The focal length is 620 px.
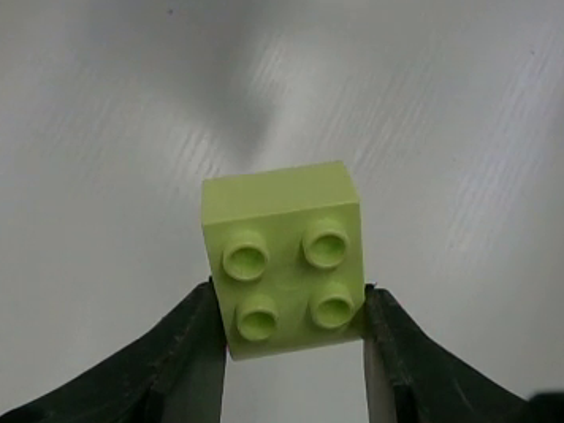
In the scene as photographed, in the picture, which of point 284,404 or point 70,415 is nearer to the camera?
point 70,415

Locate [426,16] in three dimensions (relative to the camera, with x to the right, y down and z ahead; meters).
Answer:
(0.084, -0.112, 0.355)

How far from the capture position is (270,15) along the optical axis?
343 mm

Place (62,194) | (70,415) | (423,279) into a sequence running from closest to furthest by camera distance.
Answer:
(70,415)
(62,194)
(423,279)

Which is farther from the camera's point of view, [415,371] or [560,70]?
[560,70]

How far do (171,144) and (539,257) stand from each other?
218mm

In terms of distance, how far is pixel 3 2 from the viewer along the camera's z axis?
326 millimetres

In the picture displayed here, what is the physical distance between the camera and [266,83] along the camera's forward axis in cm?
34.0

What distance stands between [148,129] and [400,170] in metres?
0.138

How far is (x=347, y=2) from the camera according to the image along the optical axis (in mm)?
349

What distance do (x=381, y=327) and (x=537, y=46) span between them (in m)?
0.307

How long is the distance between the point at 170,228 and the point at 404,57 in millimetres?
162

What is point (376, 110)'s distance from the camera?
347 millimetres

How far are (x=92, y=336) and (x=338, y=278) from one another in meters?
0.226

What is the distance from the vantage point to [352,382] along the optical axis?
33.5 cm

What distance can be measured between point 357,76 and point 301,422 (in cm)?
19.2

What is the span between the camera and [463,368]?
3.61 inches

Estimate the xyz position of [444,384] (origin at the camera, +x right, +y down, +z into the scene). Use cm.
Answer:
(2.3, 2.4, 8.5)

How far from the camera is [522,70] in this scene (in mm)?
360

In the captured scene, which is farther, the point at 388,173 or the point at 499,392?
the point at 388,173

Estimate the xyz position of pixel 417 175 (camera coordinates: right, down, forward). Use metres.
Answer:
(0.077, -0.020, 0.348)

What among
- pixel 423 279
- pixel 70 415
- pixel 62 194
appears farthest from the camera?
pixel 423 279

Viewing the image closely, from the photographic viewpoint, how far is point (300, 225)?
0.121 metres
